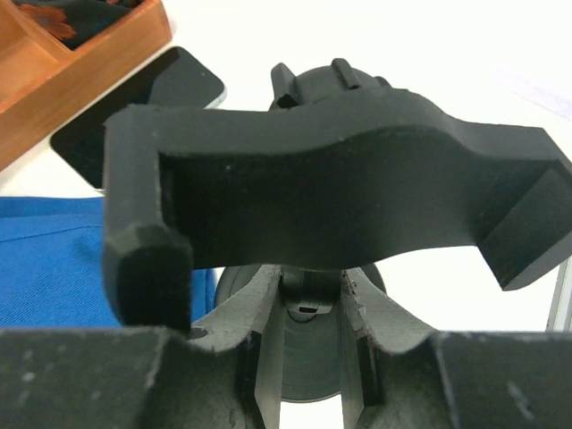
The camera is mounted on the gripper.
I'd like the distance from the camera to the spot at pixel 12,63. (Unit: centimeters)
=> It's about 35.6 cm away.
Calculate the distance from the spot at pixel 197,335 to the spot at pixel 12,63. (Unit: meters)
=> approx 0.392 m
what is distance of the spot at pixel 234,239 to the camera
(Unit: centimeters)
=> The camera is 7.5 cm from the spot at pixel 234,239.
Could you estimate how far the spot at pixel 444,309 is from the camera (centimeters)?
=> The depth is 32.3 cm.
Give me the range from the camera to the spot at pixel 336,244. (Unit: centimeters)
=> I'd estimate 8.3 cm.
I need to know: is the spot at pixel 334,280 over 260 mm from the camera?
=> nope
